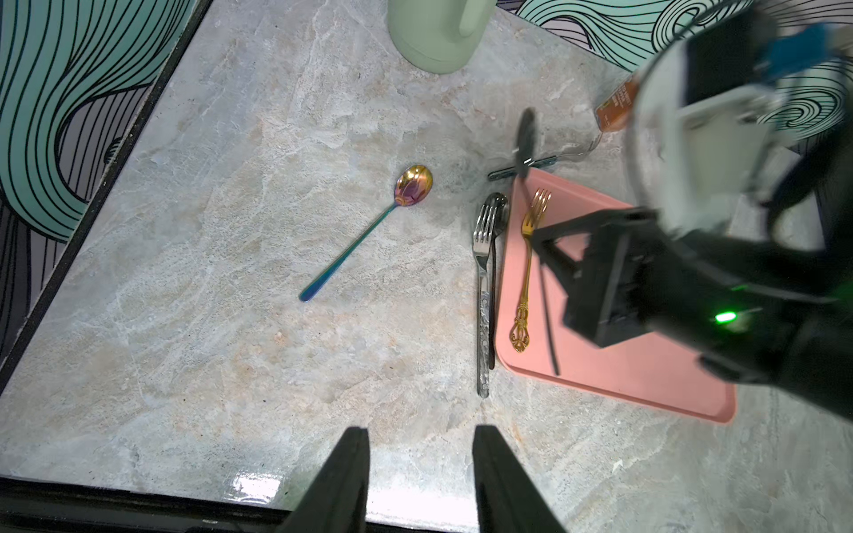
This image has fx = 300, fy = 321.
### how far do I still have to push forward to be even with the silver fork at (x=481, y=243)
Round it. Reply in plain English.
Still 12 inches.

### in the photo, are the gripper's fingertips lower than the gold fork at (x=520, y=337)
Yes.

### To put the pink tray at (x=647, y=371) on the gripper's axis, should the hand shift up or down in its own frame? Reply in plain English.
For pointing at the pink tray at (x=647, y=371), the required vertical shift in the end effector's frame is down.

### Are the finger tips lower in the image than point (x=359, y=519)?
No.

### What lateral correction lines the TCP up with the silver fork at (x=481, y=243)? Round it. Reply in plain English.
Maybe 3 inches to the right.

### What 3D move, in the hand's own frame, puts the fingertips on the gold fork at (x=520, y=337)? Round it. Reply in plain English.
In the gripper's frame, the offset from the fingertips to the gold fork at (x=520, y=337) is 5 inches to the right, 6 inches down and 9 inches forward.

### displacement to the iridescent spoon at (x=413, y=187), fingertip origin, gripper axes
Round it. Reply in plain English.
Roughly 0 inches to the left, 0 inches up and 12 inches forward.

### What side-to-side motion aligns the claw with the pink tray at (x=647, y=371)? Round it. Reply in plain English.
Best guess: 12 inches to the right.

